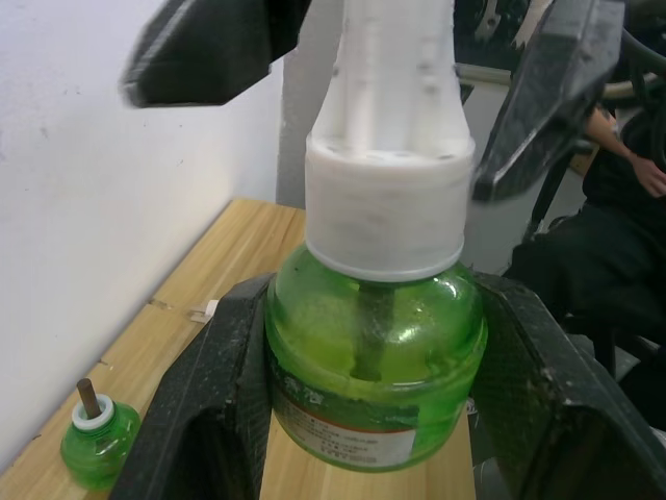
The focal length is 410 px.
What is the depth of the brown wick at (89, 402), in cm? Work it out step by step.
Real size ≈ 2.3 cm
Edges: (82, 379), (95, 417)
Apparent size = √((95 - 82)² + (417 - 379)²) = 40 px
Distance = focal length × real size / apparent size = 410 × 2.3 / 40 = 23.6 cm
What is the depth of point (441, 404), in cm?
6.9
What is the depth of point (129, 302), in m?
0.355
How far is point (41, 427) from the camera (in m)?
0.277
